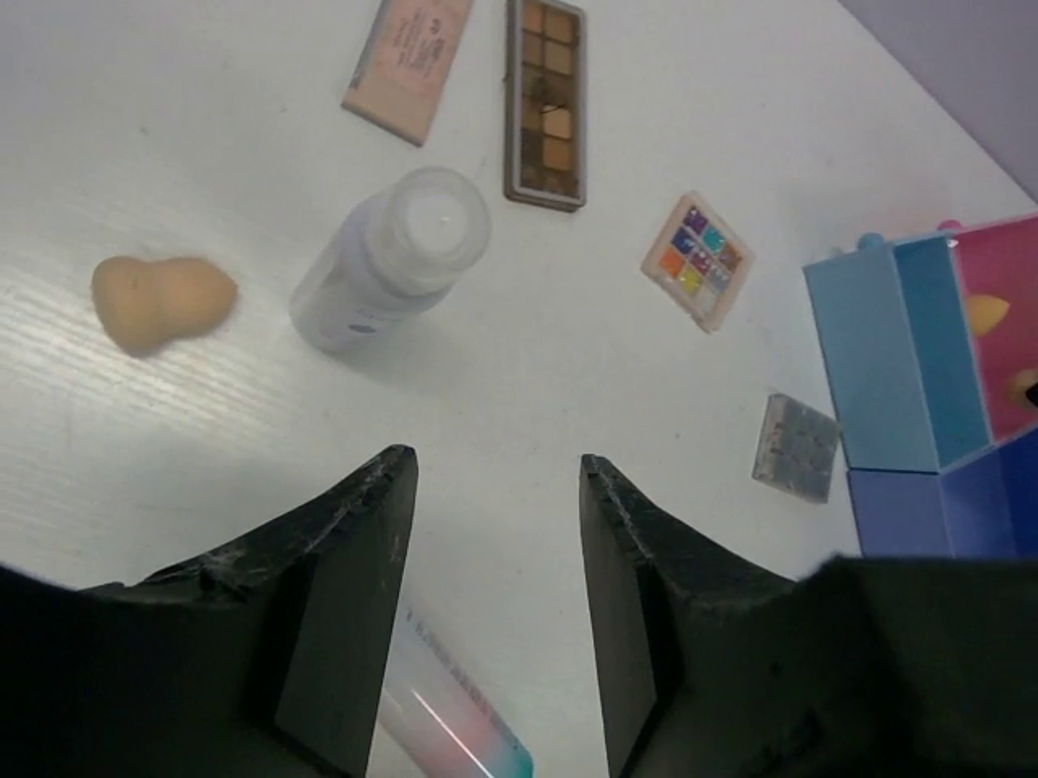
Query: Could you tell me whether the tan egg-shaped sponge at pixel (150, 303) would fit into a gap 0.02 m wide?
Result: no
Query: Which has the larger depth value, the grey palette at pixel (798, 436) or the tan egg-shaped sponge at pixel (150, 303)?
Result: the grey palette
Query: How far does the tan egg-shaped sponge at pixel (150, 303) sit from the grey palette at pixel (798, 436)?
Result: ~41.9 cm
